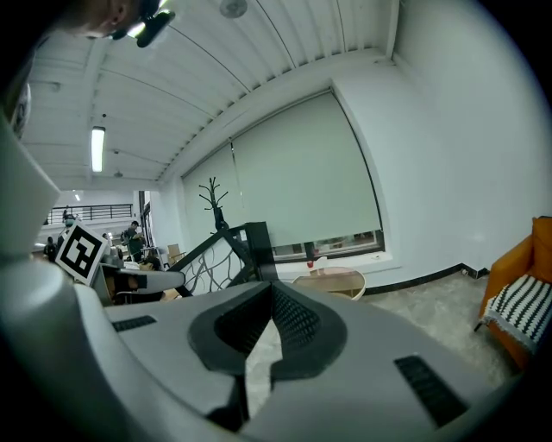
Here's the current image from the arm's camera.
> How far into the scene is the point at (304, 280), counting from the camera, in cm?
117.2 cm.
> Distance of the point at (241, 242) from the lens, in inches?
That's 50.5 in.
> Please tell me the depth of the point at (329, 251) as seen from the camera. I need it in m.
The camera is 1.686 m from the point at (329, 251).
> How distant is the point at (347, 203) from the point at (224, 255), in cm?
They're about 144.2 cm apart.
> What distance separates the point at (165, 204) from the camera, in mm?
The camera is 2978 mm from the point at (165, 204).
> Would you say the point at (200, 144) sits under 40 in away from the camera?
No
